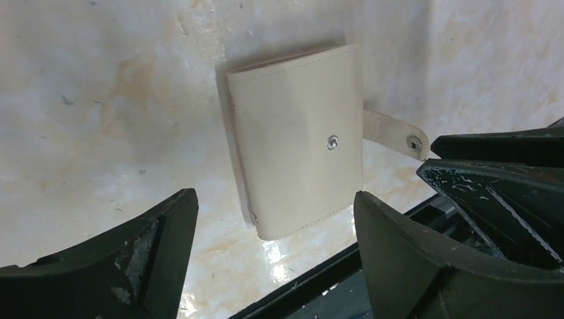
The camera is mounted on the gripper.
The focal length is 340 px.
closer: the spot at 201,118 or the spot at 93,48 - the spot at 93,48
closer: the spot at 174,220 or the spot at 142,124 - the spot at 174,220
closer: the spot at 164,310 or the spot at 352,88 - the spot at 164,310
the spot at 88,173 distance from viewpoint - 15.2 cm
